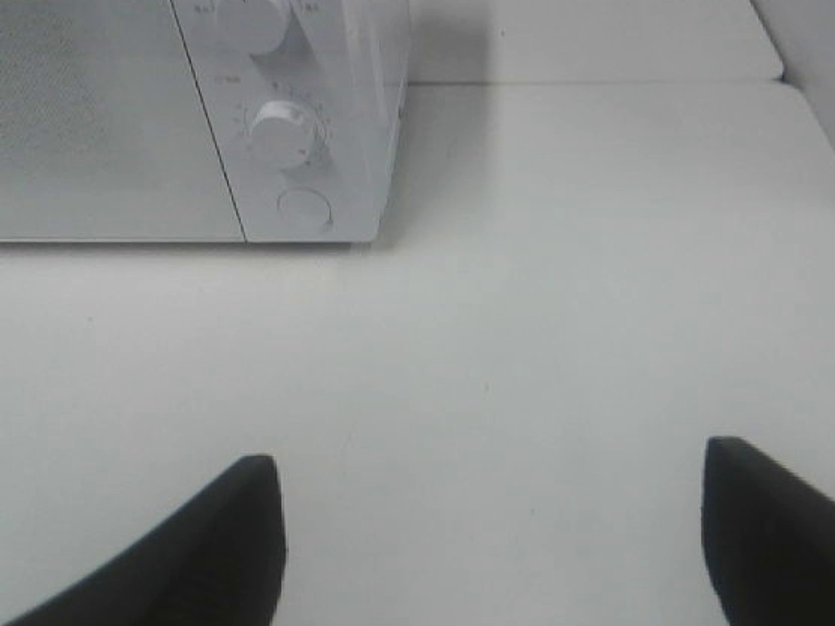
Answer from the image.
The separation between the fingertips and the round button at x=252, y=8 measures 35.3cm.
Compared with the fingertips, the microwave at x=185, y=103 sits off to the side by 16.9cm to the left.
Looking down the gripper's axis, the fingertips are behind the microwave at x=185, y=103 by 36.6cm.
